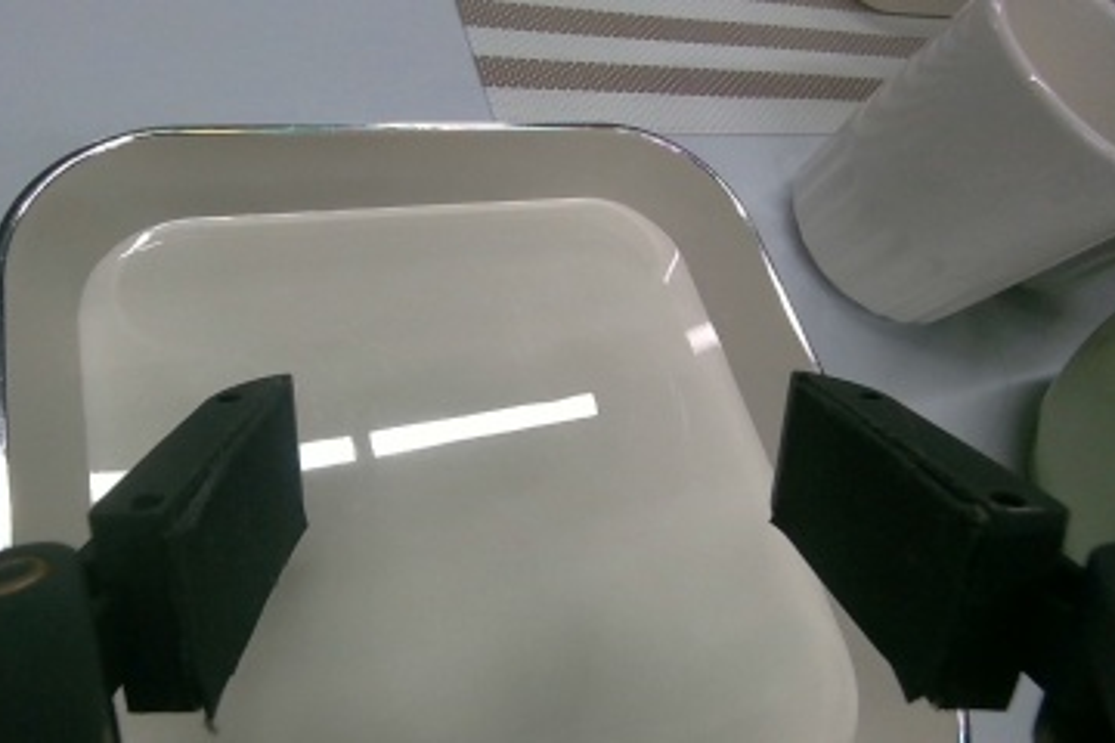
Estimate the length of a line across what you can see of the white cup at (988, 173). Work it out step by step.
True span: about 6.0 cm
Opposite edges: (926, 44), (1036, 273)
Span in the image = sqrt((1036 - 926)^2 + (273 - 44)^2) = 254 px
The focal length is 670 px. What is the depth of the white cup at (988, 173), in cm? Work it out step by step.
Depth = focal length * true span / span in the image = 670 * 6.0 / 254 = 15.8 cm
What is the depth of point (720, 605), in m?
0.139
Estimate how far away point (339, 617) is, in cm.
11.8
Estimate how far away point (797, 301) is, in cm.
18.5
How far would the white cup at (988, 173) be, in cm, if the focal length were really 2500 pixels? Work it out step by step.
Depth = focal length * true span / span in the image = 2500 * 6.0 / 254 = 59.1 cm
